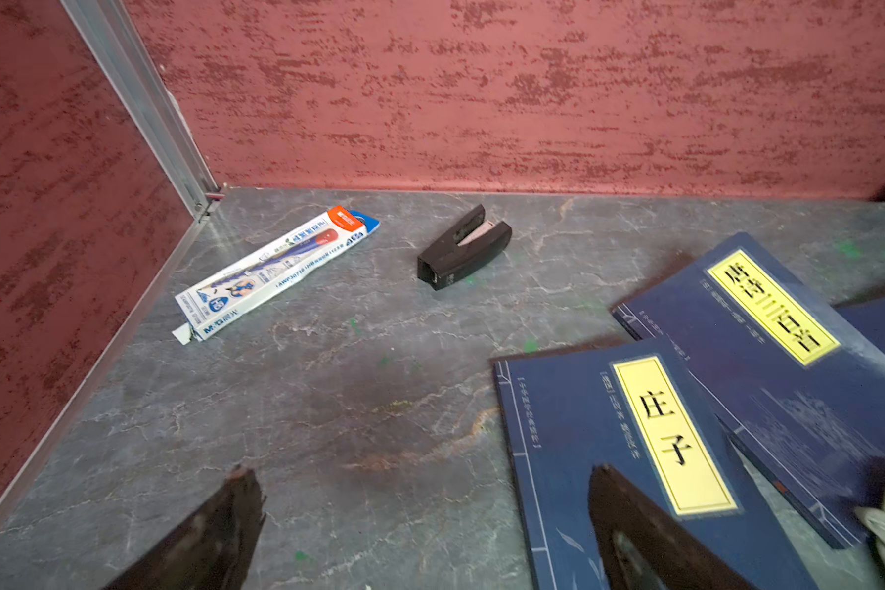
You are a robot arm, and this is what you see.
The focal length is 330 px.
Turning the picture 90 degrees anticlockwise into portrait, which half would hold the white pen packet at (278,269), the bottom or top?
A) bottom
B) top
A) bottom
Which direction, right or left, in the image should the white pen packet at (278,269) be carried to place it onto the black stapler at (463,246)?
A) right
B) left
A) right
